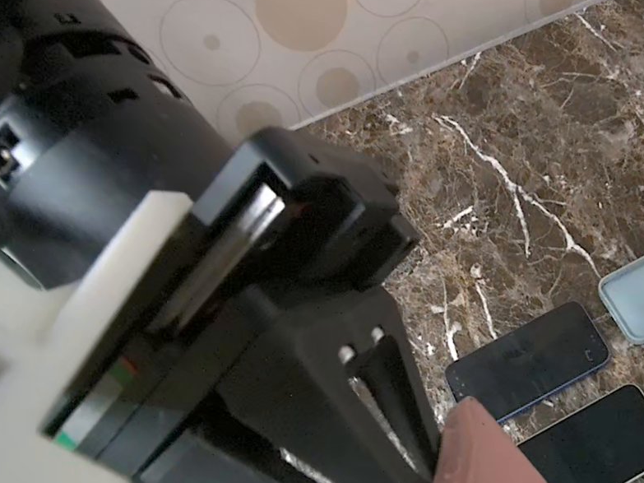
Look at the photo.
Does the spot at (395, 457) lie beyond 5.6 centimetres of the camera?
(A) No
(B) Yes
B
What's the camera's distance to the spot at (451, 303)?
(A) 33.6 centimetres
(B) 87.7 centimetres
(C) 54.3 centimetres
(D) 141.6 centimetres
C
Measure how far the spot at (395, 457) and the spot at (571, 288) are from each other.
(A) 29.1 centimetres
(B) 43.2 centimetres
B
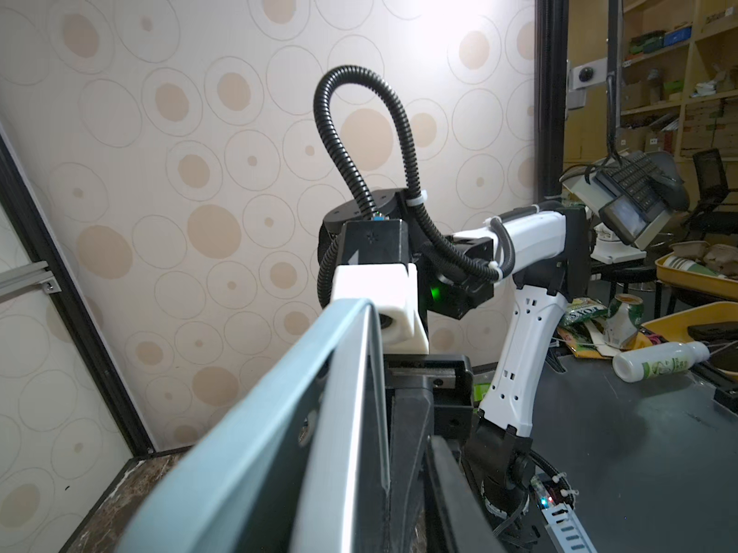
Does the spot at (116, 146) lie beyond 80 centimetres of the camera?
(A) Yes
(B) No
B
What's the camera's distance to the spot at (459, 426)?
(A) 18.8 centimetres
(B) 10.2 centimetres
A
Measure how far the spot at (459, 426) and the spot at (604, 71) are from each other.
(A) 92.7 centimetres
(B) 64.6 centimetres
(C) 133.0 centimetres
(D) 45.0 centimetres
B
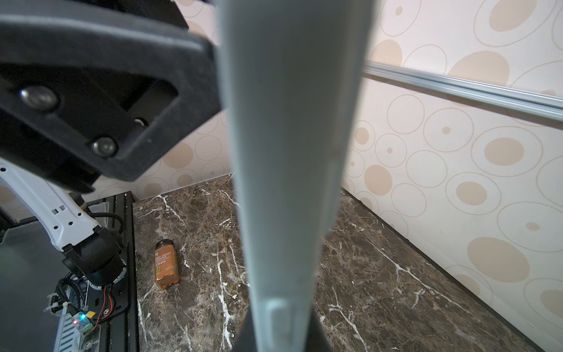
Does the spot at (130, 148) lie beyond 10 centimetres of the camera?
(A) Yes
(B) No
B
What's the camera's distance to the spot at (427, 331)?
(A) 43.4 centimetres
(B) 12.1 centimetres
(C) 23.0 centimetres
A
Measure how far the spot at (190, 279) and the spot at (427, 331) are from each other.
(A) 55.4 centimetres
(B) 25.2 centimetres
A
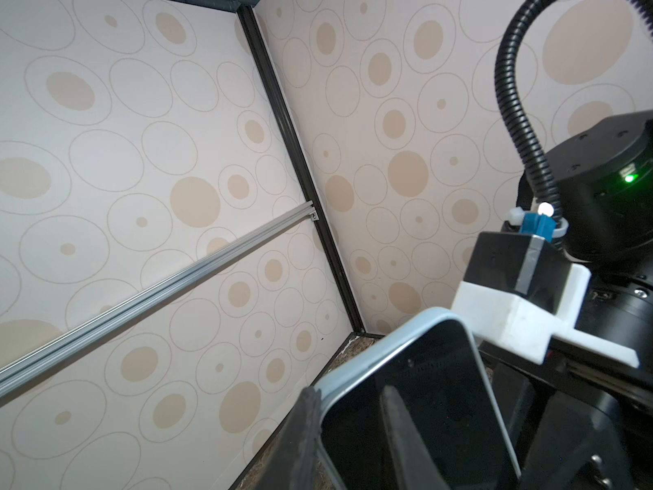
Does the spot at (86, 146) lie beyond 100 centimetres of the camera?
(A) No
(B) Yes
A
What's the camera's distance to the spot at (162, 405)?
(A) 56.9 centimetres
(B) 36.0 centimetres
A
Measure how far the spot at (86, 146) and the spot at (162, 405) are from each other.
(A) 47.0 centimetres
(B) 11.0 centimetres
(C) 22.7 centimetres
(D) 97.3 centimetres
A
